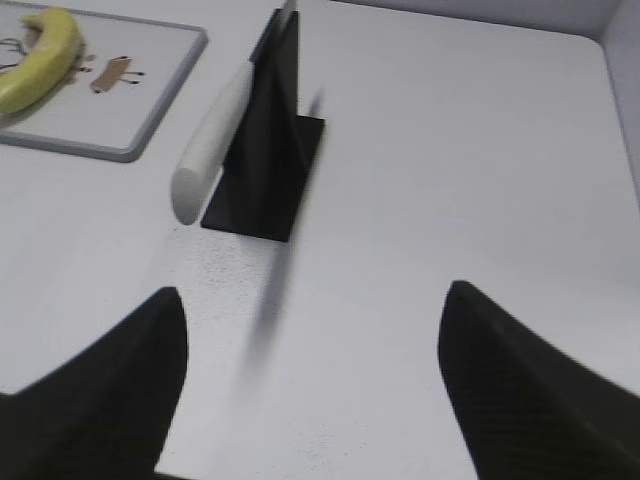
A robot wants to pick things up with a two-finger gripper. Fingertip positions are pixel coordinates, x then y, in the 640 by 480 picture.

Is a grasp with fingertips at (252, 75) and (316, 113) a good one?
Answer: No

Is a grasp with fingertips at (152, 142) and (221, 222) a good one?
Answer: No

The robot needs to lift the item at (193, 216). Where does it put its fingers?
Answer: [[199, 109], [273, 148]]

